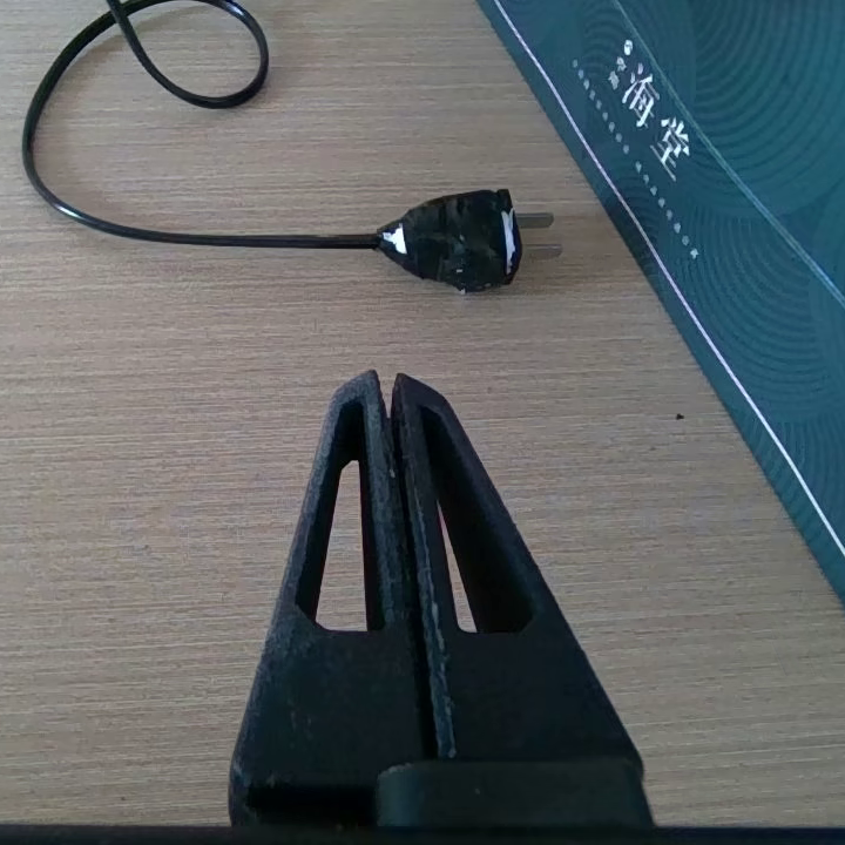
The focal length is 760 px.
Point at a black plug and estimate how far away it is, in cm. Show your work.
Position in the image: (453, 242)
Edge pixels: (415, 207), (519, 265)
Apparent span = √((519 - 415)² + (265 - 207)²) = 119 px
Physical span ≈ 4.1 cm
Distance from the camera = focal length · physical span / apparent span = 760 · 4.1 / 119 = 26.2 cm
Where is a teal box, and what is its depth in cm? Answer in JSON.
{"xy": [818, 142], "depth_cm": 20.4}
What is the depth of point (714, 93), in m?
0.23
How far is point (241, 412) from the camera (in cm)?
24.6
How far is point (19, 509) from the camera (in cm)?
22.9
